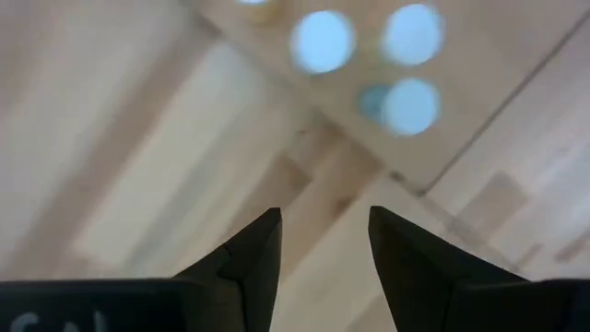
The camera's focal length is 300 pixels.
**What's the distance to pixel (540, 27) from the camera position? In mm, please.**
Around 198 mm.

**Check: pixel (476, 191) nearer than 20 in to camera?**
Yes.

